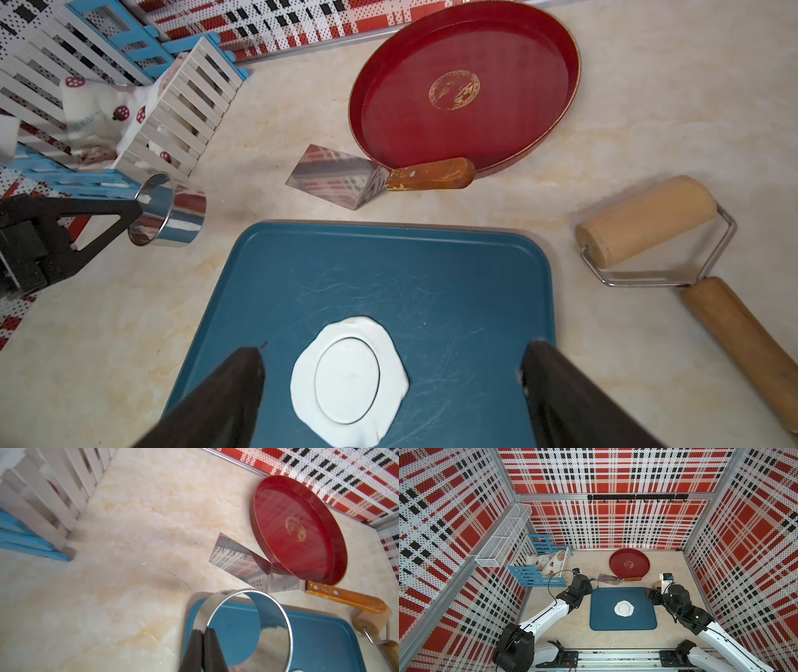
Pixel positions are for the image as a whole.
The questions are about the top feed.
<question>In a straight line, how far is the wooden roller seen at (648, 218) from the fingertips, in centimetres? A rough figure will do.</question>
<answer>26 cm</answer>
